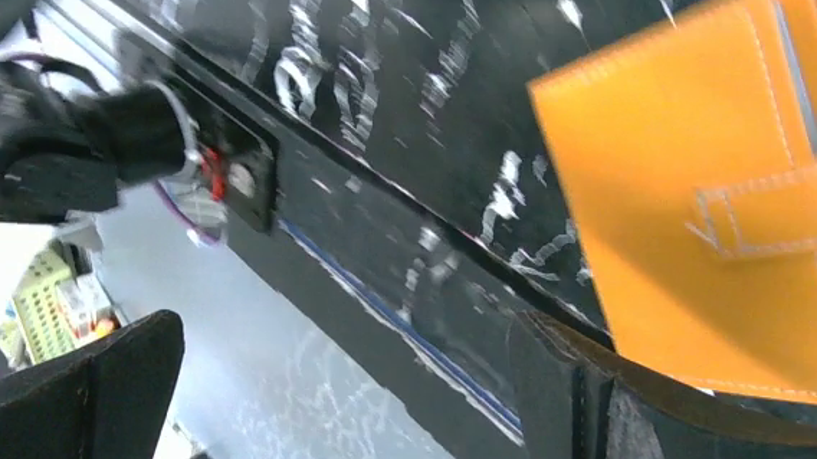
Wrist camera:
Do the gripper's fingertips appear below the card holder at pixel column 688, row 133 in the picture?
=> Yes.
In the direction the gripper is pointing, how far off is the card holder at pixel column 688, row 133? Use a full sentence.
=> Along the gripper's pointing direction, the card holder lies ahead of the fingertips by 3.3 cm.
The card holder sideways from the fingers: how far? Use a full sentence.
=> The left-right offset of the card holder with respect to the end effector is 8.9 cm right.
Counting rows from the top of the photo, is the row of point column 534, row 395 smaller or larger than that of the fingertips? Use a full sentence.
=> The row number is larger for point column 534, row 395.
